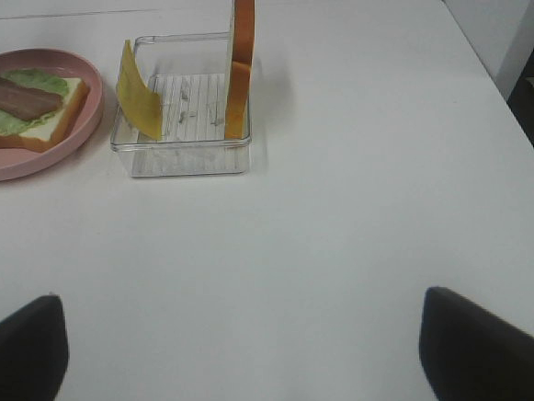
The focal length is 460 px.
Q1. How far is the bread slice @ <42, 137> from the end of the gripper fingers?
A: 831 mm
B: 422 mm
A1. B

